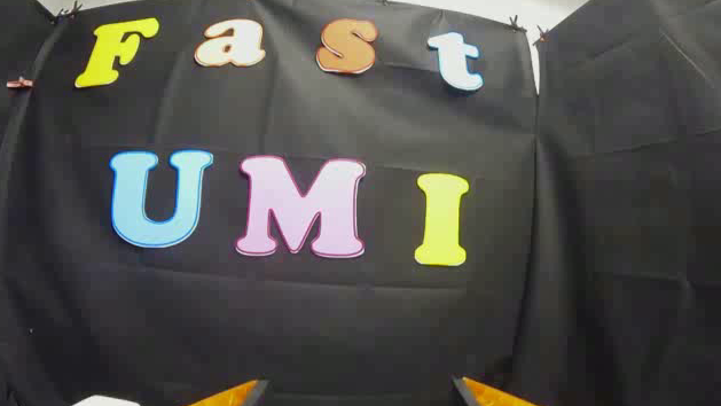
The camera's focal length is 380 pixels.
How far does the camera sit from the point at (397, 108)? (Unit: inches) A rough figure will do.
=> The depth is 47 inches.
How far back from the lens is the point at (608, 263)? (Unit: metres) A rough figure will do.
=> Approximately 0.83 metres.
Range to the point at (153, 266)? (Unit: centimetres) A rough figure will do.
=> The point at (153, 266) sits about 94 centimetres away.
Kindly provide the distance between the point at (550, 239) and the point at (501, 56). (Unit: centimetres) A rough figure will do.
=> Somewhere around 81 centimetres.
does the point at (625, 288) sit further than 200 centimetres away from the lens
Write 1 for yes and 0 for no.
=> 0
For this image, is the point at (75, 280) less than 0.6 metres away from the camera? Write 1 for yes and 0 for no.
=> 0
